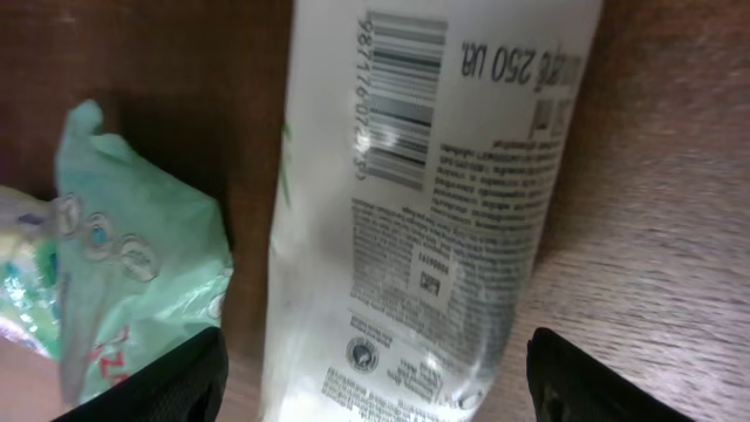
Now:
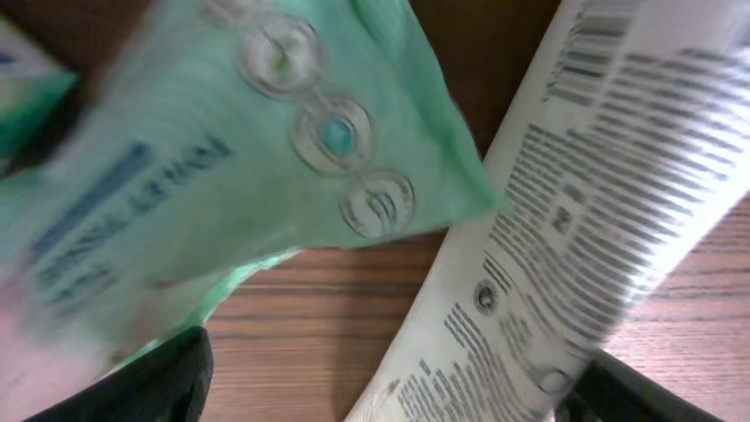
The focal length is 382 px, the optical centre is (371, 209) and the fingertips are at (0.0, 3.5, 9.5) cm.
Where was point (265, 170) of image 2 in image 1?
[83, 276]
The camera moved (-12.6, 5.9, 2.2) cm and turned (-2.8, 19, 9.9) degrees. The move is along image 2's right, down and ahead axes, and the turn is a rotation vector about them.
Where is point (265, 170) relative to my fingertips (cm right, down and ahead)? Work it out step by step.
Same point in image 1: (83, 276)
Lens distortion: small
With the camera's turn undone = (83, 276) rotated by (2.8, -19, -9.9) degrees = (-163, 362)
Disparity in x = -163 - 265 = -428 px
Pixels from centre = -163 - 371 = -534 px
Depth = (focal length * move right - pixels from centre * move ahead) / disparity = (382 * (-12.6) - (-534) * 2.2) / (-428) = (-4813.2 - (-1174.8)) / (-428) = -3638.4 / (-428) = 8.5 cm
Right of the camera = (x - centre x) * depth / focal length = (265 - 371) * 8.5 / 382 = -2.4 cm
Down from the camera = (y - centre y) * depth / focal length = (170 - 209) * 8.5 / 382 = -0.9 cm
Offset = (right, down, depth) - fingertips = (-2.4, -0.9, 8.5) - (0.0, 3.5, 9.5) = (-2.4, -4.4, -1.0) cm
Would closing now pinch that exact spot? no
